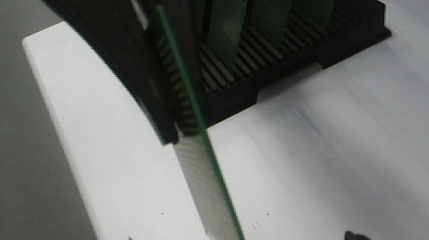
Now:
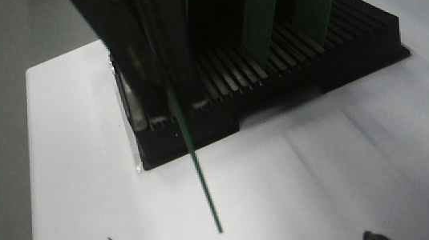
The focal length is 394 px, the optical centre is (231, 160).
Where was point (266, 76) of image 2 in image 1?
[281, 56]
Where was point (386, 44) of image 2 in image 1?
[374, 27]
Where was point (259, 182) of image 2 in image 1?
[281, 148]
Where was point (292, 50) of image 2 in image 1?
[299, 31]
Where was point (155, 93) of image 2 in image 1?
moved
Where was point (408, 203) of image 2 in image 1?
[400, 161]
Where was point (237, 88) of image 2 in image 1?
[257, 67]
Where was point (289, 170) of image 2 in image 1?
[305, 137]
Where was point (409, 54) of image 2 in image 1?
[390, 35]
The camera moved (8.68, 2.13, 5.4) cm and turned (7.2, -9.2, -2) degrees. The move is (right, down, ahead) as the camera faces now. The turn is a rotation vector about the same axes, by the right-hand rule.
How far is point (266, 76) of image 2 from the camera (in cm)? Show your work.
Match in image 1: (281, 56)
Lens distortion: small
With the camera's turn undone = (281, 56) rotated by (-7.2, 9.2, 2) degrees = (348, 108)
Shift in x = 348 - 266 = 82 px
Pixels from centre = 348 - 231 = 117 px
Depth = (focal length * move right - pixels from centre * move ahead) / shift = (394 * 8.68 - 117 * 5.4) / 82 = (3419.92 - 631.8) / 82 = 2788.12 / 82 = 34.0 cm
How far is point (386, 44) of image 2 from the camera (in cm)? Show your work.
Match in image 1: (374, 27)
Lens distortion: small
With the camera's turn undone = (374, 27) rotated by (-7.2, 9.2, 2) degrees = (448, 79)
Shift in x = 448 - 386 = 62 px
Pixels from centre = 448 - 231 = 217 px
Depth = (focal length * move right - pixels from centre * move ahead) / shift = (394 * 8.68 - 217 * 5.4) / 62 = (3419.92 - 1171.8) / 62 = 2248.12 / 62 = 36.3 cm
